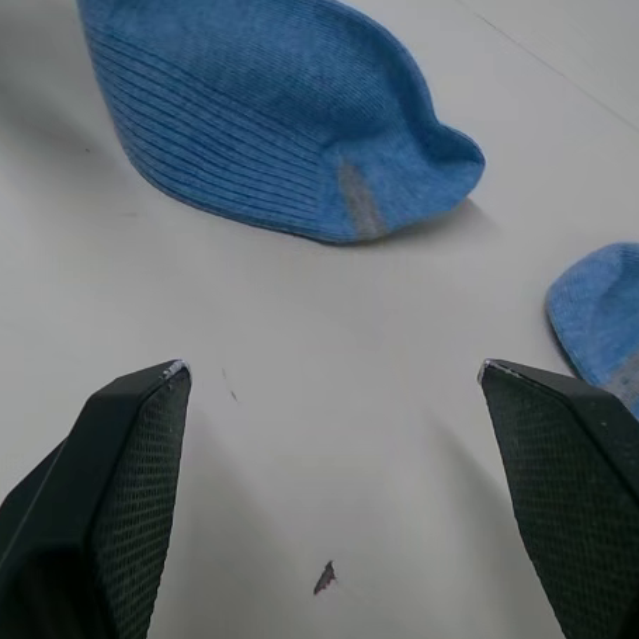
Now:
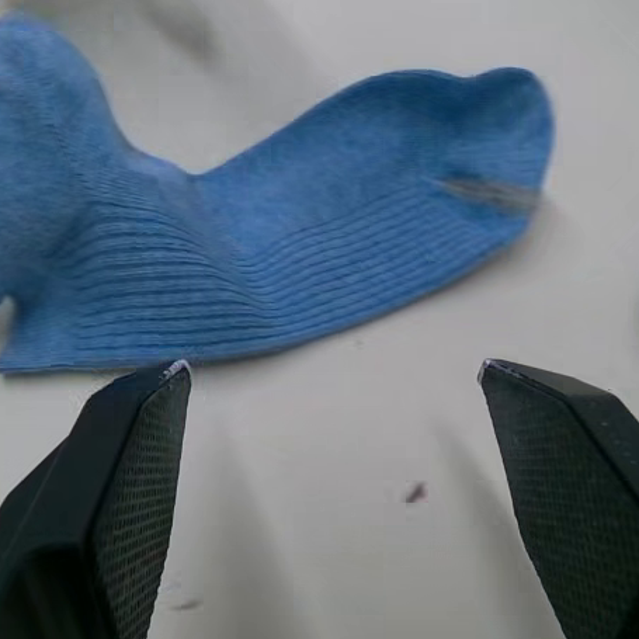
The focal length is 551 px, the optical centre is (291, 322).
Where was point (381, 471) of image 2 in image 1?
[278, 552]
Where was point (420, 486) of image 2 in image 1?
[328, 564]
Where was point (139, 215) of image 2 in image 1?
moved
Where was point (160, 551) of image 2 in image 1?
on the gripper
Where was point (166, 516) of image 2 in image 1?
on the gripper
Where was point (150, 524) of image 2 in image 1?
on the gripper
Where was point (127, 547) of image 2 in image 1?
on the gripper
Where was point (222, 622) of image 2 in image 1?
out of view
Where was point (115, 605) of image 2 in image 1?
on the gripper
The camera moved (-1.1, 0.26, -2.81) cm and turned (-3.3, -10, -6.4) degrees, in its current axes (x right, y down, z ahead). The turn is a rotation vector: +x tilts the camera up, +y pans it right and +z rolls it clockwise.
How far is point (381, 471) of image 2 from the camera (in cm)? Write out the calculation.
Match in image 1: (278, 552)
Lens distortion: small
Corrected for the turn = (278, 552) rotated by (3.3, 10, 6.4) degrees = (350, 520)
Disparity in y = 520 - 471 = 49 px
Pixels from centre = 520 - 322 = 198 px
Depth = (focal length × move down - pixels from centre × move ahead) / disparity = (551 × 0.26 - 198 × (-2.81)) / 49 = (143.26 - (-556.38)) / 49 = 699.64 / 49 = 14.3 cm
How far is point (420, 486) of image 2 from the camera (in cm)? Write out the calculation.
Match in image 1: (328, 564)
Lens distortion: small
Corrected for the turn = (328, 564) rotated by (3.3, 10, 6.4) degrees = (399, 540)
Disparity in y = 540 - 486 = 54 px
Pixels from centre = 540 - 322 = 218 px
Depth = (focal length × move down - pixels from centre × move ahead) / disparity = (551 × 0.26 - 218 × (-2.81)) / 54 = (143.26 - (-612.58)) / 54 = 755.84 / 54 = 14.0 cm
